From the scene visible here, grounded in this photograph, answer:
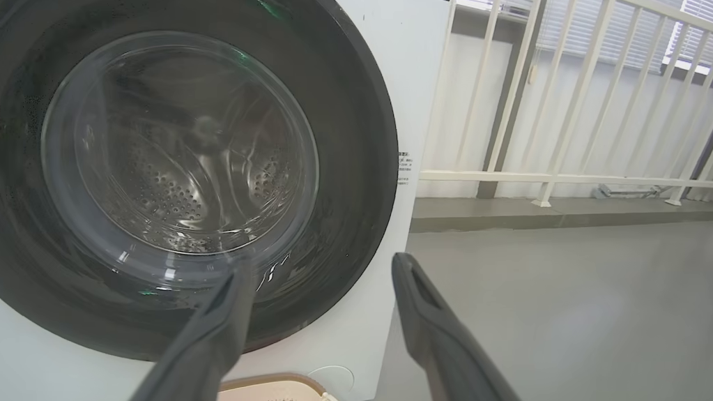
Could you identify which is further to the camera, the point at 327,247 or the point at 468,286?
the point at 468,286

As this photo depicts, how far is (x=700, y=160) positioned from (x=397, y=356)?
9.296ft

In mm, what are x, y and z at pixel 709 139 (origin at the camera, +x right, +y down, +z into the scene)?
(2379, -412, 2353)

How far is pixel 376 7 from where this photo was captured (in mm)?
401

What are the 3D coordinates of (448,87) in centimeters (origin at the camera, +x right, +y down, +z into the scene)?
(41.5, -50.3, 160.3)

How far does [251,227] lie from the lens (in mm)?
471

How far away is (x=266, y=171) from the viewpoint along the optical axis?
44.7 centimetres

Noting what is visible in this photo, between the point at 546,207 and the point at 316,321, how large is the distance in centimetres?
172.8

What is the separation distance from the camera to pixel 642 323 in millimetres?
1042

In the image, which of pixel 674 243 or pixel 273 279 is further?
pixel 674 243

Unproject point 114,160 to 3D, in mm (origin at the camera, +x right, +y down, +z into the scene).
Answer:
(-289, -49, 393)

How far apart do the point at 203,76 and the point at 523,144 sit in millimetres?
1865

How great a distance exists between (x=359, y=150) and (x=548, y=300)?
1.009 meters

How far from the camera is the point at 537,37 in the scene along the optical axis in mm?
1662

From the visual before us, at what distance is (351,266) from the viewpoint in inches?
17.92

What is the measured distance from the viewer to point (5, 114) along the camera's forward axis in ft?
0.983

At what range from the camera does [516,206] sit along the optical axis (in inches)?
71.51

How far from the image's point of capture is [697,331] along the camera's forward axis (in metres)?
1.032

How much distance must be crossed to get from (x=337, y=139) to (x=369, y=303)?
276 millimetres

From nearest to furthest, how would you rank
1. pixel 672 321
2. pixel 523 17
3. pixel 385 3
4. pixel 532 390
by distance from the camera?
pixel 385 3, pixel 532 390, pixel 672 321, pixel 523 17

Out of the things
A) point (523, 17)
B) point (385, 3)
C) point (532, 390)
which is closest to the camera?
point (385, 3)

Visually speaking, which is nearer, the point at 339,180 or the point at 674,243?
the point at 339,180

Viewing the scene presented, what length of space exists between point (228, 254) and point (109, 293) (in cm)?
15.1
